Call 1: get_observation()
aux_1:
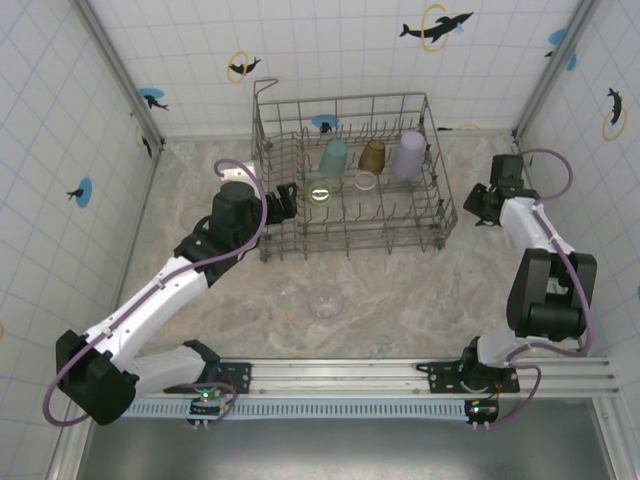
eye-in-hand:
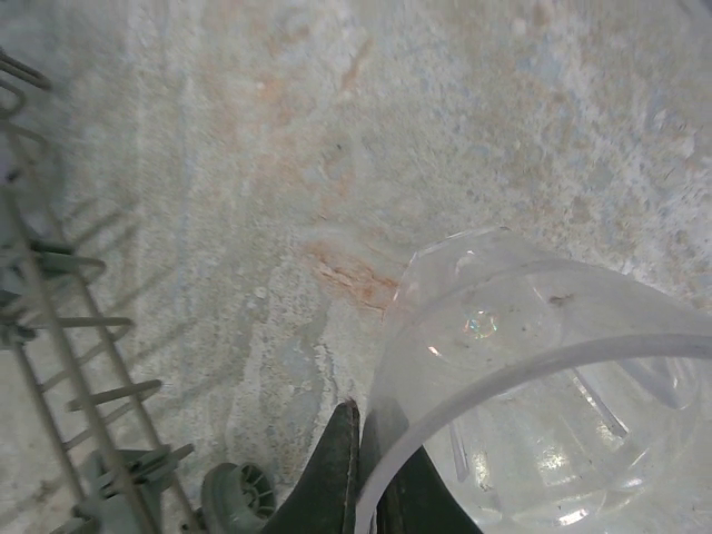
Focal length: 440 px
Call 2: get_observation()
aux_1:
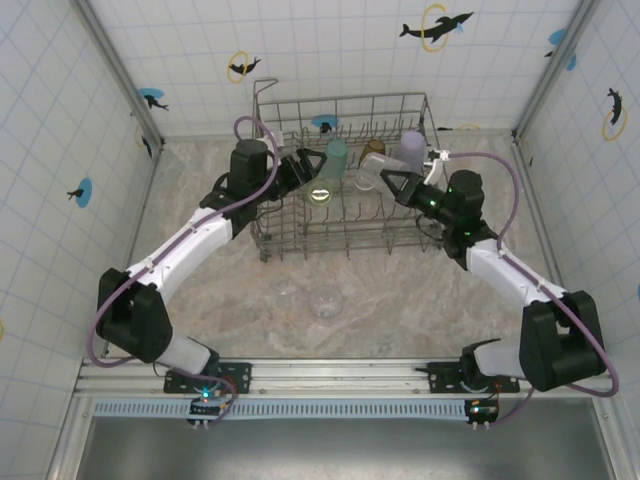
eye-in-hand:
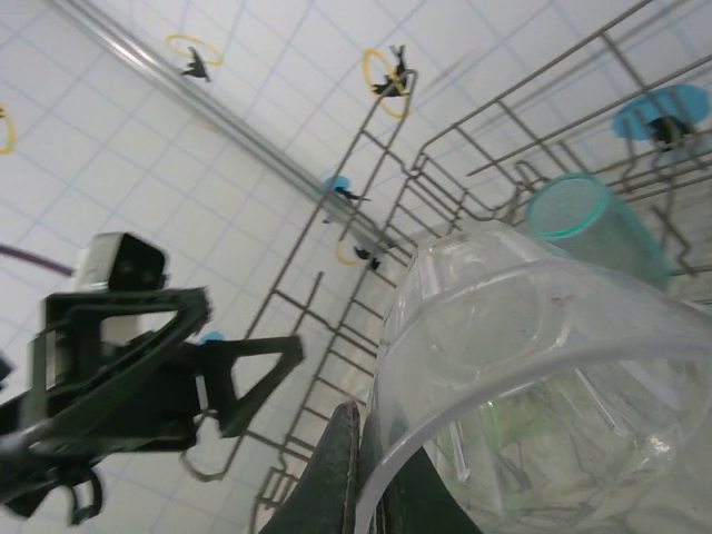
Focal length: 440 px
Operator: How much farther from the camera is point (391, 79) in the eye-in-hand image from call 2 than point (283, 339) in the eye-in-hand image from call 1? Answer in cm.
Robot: 36.0 cm
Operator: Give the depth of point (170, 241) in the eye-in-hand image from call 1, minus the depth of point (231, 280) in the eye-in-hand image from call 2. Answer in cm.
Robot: -56.8 cm
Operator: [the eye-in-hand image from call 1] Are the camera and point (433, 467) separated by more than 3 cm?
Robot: yes
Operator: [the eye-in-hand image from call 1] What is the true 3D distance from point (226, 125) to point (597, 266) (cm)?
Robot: about 19.0 cm
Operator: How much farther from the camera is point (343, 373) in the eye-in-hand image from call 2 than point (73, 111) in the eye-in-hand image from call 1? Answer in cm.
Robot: 48.6 cm
